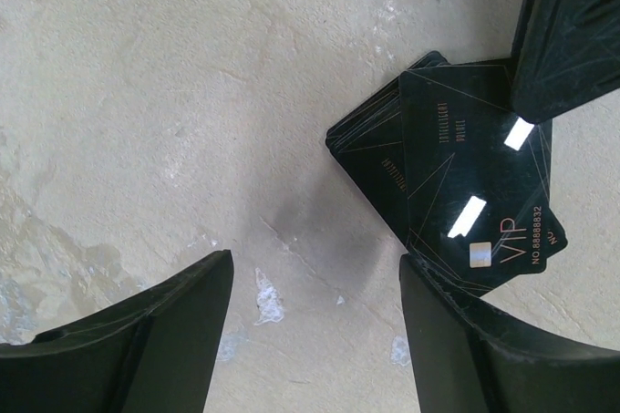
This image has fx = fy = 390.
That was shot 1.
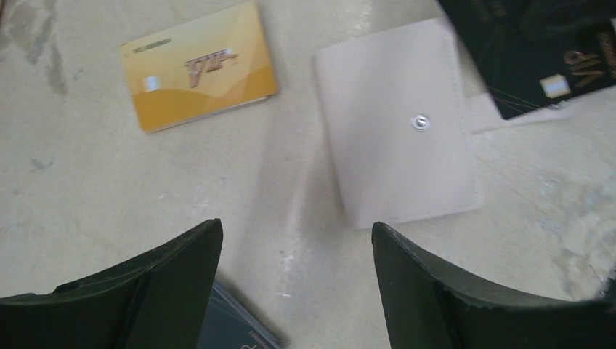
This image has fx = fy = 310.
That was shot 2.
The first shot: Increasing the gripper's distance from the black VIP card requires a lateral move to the left.
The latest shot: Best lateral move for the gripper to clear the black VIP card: left.
